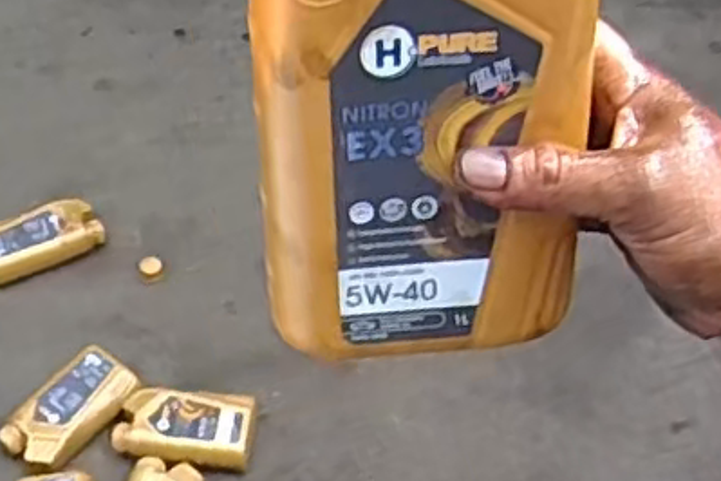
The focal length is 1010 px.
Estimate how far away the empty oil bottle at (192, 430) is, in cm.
159.3
